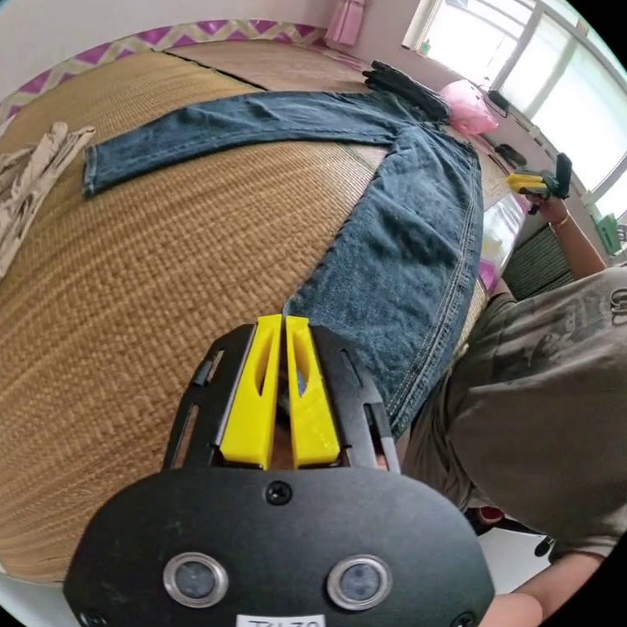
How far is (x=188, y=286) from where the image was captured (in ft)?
0.694

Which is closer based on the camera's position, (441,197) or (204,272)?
(204,272)

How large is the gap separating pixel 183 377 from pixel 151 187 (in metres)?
0.257

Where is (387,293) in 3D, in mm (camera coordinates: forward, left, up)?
(260, -84, 22)

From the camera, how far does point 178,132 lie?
0.919 feet

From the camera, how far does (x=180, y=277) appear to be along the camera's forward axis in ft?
0.698

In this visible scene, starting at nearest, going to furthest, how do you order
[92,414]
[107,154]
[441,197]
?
[92,414] < [107,154] < [441,197]

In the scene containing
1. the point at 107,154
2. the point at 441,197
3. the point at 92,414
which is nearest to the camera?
the point at 92,414

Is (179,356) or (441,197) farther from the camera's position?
(441,197)

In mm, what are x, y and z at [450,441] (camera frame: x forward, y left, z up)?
(363, -263, -236)

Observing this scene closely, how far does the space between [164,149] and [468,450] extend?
0.706 meters

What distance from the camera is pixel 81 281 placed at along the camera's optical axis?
0.176 meters

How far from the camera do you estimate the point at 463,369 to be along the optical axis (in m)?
0.454

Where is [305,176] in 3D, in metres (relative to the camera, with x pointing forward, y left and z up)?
(0.311, 0.008, 0.203)

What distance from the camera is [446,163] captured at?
488 mm

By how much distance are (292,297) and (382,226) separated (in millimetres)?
167

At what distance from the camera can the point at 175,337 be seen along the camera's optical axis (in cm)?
19.2

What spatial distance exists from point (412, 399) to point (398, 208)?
264mm

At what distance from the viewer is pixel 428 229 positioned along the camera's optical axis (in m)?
0.320

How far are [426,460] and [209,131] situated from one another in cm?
71.3

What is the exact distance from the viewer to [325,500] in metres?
0.045

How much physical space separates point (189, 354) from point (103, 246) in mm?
178

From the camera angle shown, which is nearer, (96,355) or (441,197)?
(96,355)
